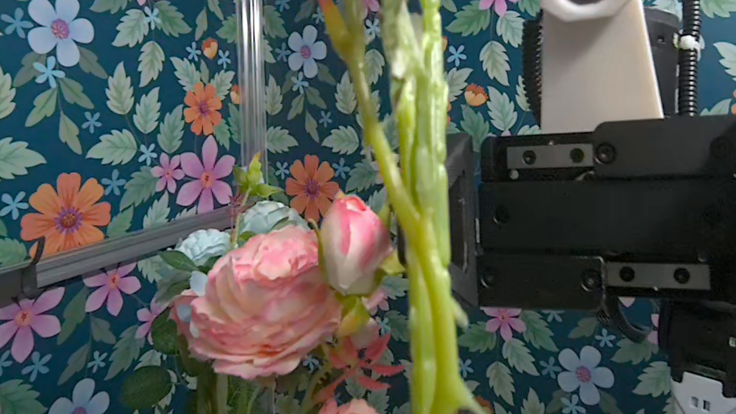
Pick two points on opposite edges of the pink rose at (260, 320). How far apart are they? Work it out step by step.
Real size ≈ 4.8 cm
Edges: (237, 249), (279, 374)
Size in pixels = √((279 − 237)² + (374 − 249)²) = 132 px
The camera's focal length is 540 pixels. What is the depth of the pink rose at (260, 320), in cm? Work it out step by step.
Distance from the camera = focal length × real size ÷ size in pixels = 540 × 4.8 ÷ 132 = 19.6 cm
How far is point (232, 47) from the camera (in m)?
1.033
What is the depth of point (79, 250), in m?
0.739
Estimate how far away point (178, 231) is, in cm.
89.8
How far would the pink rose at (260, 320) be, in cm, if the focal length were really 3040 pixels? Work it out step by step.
Distance from the camera = focal length × real size ÷ size in pixels = 3040 × 4.8 ÷ 132 = 110.5 cm
